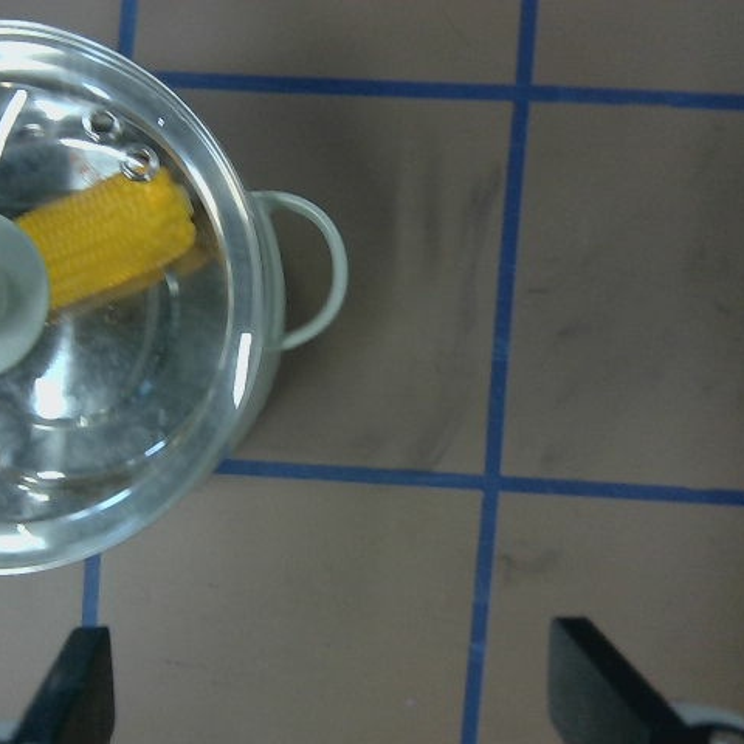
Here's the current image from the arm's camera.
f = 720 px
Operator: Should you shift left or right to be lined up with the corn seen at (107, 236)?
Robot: left
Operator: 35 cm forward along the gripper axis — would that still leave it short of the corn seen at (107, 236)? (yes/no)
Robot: No.
